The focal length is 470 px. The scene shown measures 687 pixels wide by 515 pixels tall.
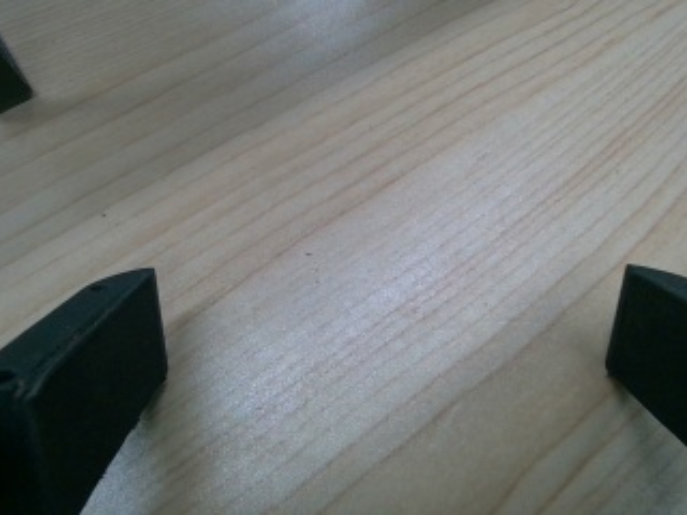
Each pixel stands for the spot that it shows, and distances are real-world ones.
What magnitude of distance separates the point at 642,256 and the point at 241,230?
105mm

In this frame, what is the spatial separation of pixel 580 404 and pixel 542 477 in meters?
0.019

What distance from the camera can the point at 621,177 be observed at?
0.435ft

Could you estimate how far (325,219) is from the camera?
123 millimetres

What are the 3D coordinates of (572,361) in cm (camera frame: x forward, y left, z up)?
(10.8, -5.3, -2.4)

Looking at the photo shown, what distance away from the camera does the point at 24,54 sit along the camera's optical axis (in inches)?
6.06

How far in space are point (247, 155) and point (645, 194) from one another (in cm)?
11.2

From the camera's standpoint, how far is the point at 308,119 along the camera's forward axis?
138 millimetres

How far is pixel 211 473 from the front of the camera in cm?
9.5

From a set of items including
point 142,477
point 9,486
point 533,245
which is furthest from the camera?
point 533,245

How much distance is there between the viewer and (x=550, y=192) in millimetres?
130

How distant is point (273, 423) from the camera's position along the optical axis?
3.95 inches

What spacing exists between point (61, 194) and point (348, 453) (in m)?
0.101

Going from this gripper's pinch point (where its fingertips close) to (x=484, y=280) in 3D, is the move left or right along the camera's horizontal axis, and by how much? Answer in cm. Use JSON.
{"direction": "right", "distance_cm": 2.7}

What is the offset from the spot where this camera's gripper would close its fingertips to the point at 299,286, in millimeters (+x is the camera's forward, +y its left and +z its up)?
(2, 19, -1)

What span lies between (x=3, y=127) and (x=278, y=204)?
3.53 inches

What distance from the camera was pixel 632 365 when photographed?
0.275 feet

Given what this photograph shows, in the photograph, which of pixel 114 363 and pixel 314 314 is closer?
pixel 114 363

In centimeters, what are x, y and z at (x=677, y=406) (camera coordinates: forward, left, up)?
(7.4, -5.3, -2.4)

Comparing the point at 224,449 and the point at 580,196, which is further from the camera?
the point at 580,196

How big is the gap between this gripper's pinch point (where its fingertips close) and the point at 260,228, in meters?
0.034

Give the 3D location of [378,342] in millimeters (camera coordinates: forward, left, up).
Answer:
(109, -8, -20)

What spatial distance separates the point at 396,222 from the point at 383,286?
1.9 centimetres

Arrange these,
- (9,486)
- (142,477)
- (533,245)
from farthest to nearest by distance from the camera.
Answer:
(533,245)
(142,477)
(9,486)

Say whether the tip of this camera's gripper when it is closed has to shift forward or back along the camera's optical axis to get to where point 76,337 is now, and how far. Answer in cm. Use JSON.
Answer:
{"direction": "back", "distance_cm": 4.9}

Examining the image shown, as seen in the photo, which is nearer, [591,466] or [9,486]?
[9,486]

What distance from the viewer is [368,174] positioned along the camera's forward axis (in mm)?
130
